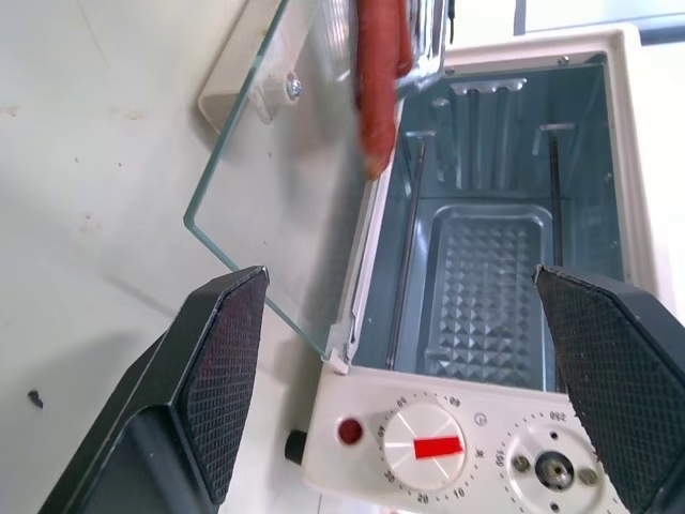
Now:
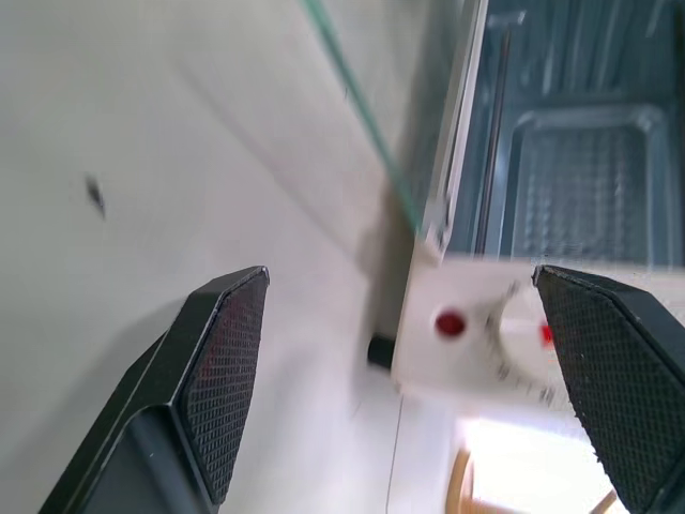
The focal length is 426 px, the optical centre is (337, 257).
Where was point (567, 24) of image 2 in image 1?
[471, 137]
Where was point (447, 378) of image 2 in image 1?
[346, 481]
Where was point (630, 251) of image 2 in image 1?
[528, 333]
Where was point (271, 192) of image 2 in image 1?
hidden
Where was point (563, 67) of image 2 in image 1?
[471, 169]
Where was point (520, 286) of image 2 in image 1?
[407, 398]
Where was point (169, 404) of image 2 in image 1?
on the gripper
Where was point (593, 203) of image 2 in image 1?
[498, 289]
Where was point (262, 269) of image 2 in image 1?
on the gripper
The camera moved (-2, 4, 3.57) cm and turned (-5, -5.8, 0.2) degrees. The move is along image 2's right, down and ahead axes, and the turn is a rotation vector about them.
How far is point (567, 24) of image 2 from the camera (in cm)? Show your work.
In image 1: (471, 137)
Lens distortion: small
With the camera's turn undone = (471, 137) rotated by (5, 5.8, -0.2) degrees = (525, 90)
Parallax in y = 90 - 24 = 66 px
Pixels from centre = 90 - 257 = -167 px
Depth = (focal length * move down - pixels from centre * move ahead) / parallax = (426 * 4 - (-167) * 3.57) / 66 = (1704 - (-596.19)) / 66 = 2300.19 / 66 = 34.9 cm
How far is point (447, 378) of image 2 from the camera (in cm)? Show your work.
In image 1: (346, 481)
Lens distortion: small
With the camera's turn undone = (346, 481) rotated by (5, 5.8, -0.2) degrees = (389, 437)
Parallax in y = 437 - 378 = 59 px
Pixels from centre = 437 - 257 = 180 px
Depth = (focal length * move down - pixels from centre * move ahead) / parallax = (426 * 4 - 180 * 3.57) / 59 = (1704 - 642.6) / 59 = 1061.4 / 59 = 18.0 cm
